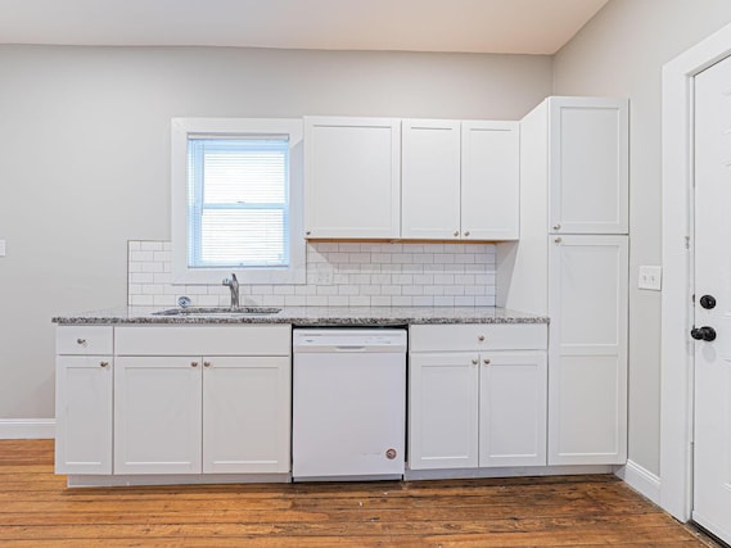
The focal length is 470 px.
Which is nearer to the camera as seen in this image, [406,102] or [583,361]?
[583,361]

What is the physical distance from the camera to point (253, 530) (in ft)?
6.79

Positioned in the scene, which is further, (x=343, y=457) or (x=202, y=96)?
(x=202, y=96)

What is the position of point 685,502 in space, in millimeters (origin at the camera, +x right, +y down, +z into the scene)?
(1419, 1016, 2156)

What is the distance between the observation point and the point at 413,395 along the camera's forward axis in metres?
2.49

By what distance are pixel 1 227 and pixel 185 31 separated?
1753 mm

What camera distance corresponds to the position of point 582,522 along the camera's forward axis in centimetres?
219

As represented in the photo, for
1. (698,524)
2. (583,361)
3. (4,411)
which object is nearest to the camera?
(698,524)

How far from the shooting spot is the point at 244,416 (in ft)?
7.97

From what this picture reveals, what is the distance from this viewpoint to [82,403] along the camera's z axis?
7.77 feet

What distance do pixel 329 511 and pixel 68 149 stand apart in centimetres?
276

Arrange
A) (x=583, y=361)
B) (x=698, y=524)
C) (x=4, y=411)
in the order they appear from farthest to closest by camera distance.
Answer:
1. (x=4, y=411)
2. (x=583, y=361)
3. (x=698, y=524)

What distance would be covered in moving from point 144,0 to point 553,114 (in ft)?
7.51

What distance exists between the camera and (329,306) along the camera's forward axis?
10.3ft

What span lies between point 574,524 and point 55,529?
2.31 m

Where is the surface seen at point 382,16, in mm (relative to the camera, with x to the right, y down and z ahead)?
(95, -1495, 2749)

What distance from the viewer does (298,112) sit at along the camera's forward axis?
3.13 meters

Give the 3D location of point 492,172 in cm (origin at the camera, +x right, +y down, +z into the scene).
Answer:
(76, -61, 286)

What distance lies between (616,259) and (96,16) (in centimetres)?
321

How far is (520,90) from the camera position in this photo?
3259 mm

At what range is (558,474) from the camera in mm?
2657

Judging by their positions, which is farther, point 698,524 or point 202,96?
point 202,96

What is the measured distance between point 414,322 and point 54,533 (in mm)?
1887
